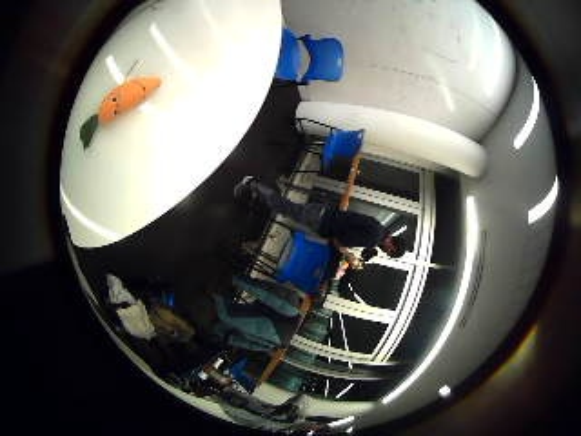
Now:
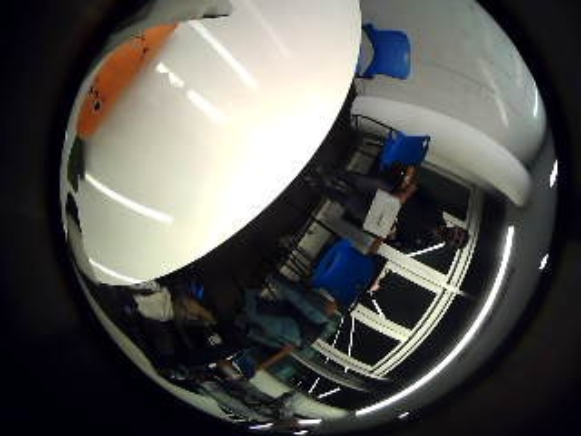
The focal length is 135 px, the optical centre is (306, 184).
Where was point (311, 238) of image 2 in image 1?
[274, 242]
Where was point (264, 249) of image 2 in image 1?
[227, 257]
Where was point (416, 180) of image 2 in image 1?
[366, 173]
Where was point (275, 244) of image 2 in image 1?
[237, 251]
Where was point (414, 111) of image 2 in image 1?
[353, 110]
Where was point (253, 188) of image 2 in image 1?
[189, 165]
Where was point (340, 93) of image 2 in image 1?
[257, 97]
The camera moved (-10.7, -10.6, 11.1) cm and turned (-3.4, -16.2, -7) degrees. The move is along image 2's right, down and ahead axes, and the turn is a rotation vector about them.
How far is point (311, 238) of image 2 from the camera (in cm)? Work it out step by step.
Same point in image 1: (274, 242)
Lens distortion: small
With the camera's turn undone = (274, 242) rotated by (3.4, 16.2, 7) degrees = (307, 229)
Shift in y = 229 − 238 = -9 px, too small to triangulate
Depth ≈ 216.2 cm
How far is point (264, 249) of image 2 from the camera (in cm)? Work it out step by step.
Same point in image 1: (227, 257)
Lens distortion: too large to triangulate
Depth ≈ 154.6 cm
